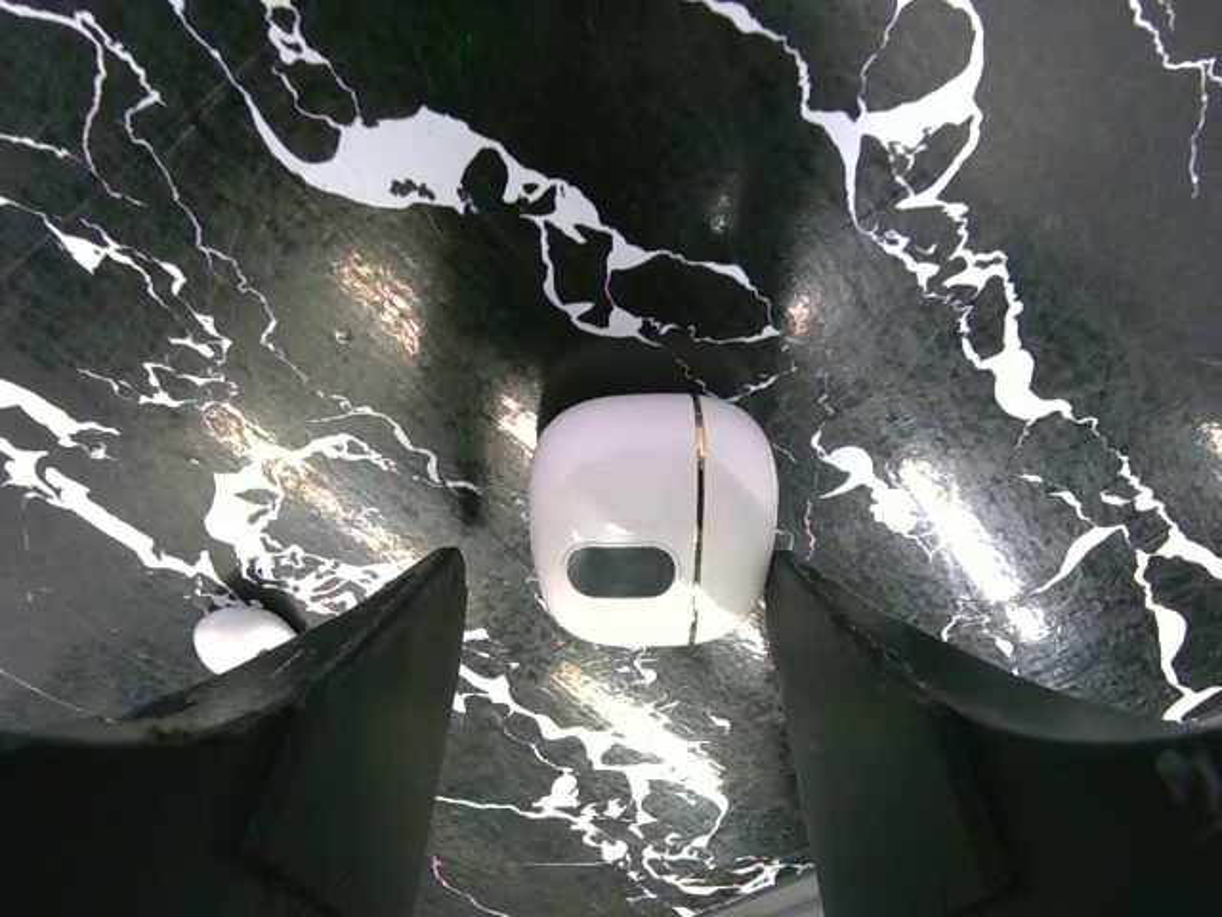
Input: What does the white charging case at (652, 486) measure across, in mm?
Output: Around 42 mm
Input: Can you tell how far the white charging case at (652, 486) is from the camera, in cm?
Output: Around 12.0 cm
